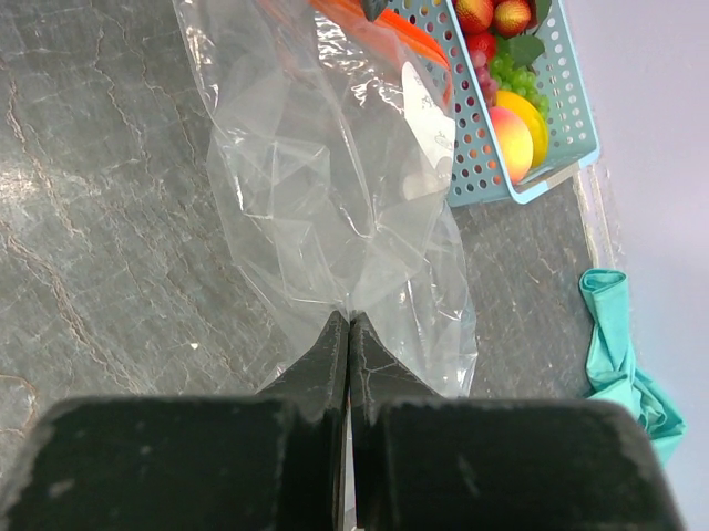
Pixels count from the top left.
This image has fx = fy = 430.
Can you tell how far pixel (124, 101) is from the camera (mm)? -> 279
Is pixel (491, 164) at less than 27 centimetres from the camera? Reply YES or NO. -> NO
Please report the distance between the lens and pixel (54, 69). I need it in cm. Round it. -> 26
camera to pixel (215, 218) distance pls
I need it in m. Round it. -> 0.31
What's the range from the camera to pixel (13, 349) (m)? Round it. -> 0.24
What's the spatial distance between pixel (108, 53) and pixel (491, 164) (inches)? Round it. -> 12
